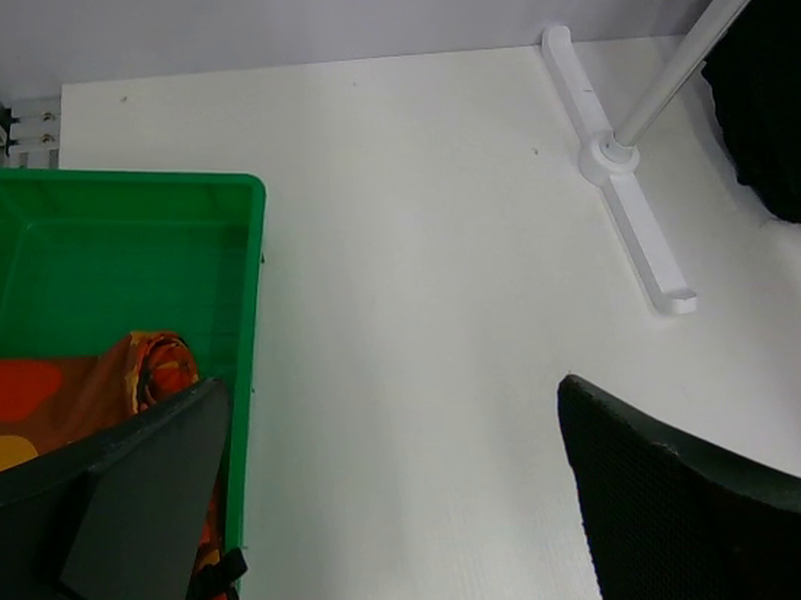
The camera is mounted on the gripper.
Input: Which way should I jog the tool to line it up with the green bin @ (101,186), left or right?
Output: left
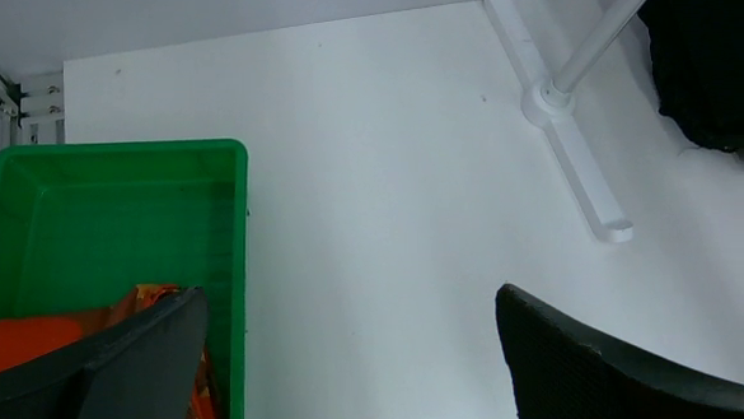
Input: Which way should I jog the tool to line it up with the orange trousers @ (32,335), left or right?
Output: left
